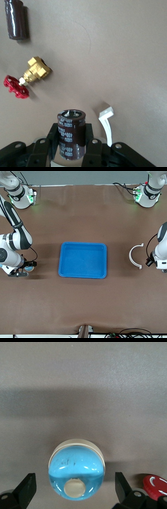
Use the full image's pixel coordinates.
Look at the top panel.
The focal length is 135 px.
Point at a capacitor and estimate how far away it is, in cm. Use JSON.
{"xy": [71, 133], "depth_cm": 13.2}
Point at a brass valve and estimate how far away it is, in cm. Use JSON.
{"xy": [29, 76], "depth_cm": 23.4}
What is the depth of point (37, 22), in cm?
24.4
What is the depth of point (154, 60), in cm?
22.1
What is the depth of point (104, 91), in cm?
24.3
